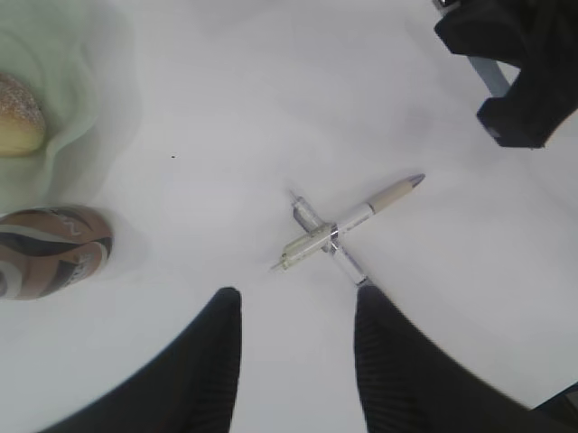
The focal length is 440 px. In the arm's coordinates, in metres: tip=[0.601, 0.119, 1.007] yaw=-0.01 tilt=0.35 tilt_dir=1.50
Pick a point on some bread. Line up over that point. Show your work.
Bread: pixel (23, 128)
Spot straight below the gripper: (286, 235)
Gap right in the image ≈ -0.185 m
Gap up in the image ≈ 0.077 m
Image right, in the arm's axes = (cos(yaw), sin(yaw)) = (cos(-0.01), sin(-0.01)) = (1.000, -0.010)
Image up, in the arm's axes = (-sin(yaw), cos(yaw)) = (0.010, 1.000)
Move = gap right × image right + gap up × image up = -0.185 × (1.000, -0.010) + 0.077 × (0.010, 1.000) = (-0.184, 0.079) m
Target = tip + move = (0.601, 0.119) + (-0.184, 0.079) = (0.417, 0.198) m
Distance to move = √((-0.184)² + 0.079²) = 0.200 m
Lined up already (within 0.02 m)? 0.200 ≥ 0.02, so no
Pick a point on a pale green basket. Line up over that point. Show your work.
Pale green basket: pixel (41, 31)
Spot straight below the gripper: (286, 235)
Gap right in the image ≈ -0.193 m
Gap up in the image ≈ 0.157 m
Image right, in the arm's axes = (cos(yaw), sin(yaw)) = (cos(-0.01), sin(-0.01)) = (1.000, -0.010)
Image up, in the arm's axes = (-sin(yaw), cos(yaw)) = (0.010, 1.000)
Move = gap right × image right + gap up × image up = -0.193 × (1.000, -0.010) + 0.157 × (0.010, 1.000) = (-0.191, 0.159) m
Target = tip + move = (0.601, 0.119) + (-0.191, 0.159) = (0.410, 0.278) m
Distance to move = √((-0.191)² + 0.159²) = 0.249 m
Lined up already (within 0.02 m)? 0.249 ≥ 0.02, so no
